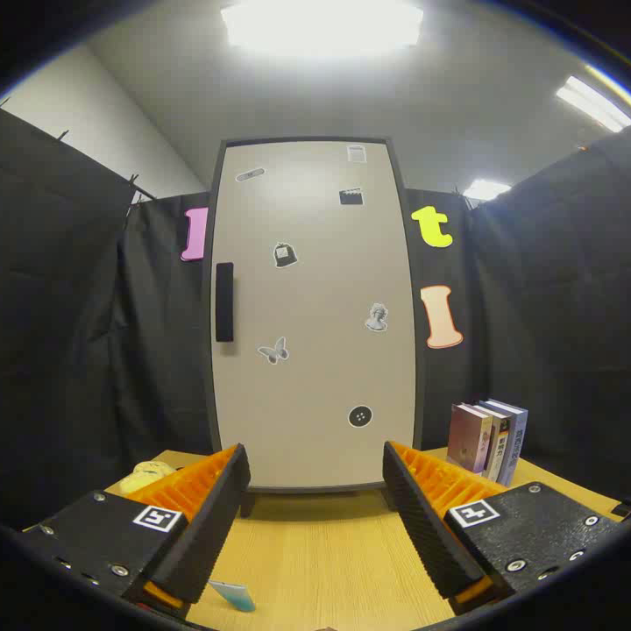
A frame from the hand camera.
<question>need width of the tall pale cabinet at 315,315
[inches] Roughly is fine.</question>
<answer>Width-wise, the tall pale cabinet at 315,315 comes in at 13 in.</answer>
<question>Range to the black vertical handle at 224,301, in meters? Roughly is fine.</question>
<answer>Measured from the camera, the black vertical handle at 224,301 is 0.45 m away.</answer>
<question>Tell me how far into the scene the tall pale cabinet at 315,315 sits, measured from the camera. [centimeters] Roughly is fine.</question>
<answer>Relative to the camera, the tall pale cabinet at 315,315 sits at a depth of 46 cm.</answer>
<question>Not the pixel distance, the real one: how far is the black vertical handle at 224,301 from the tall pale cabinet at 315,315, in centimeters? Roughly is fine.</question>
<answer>The distance separating the black vertical handle at 224,301 and the tall pale cabinet at 315,315 is roughly 15 cm.</answer>
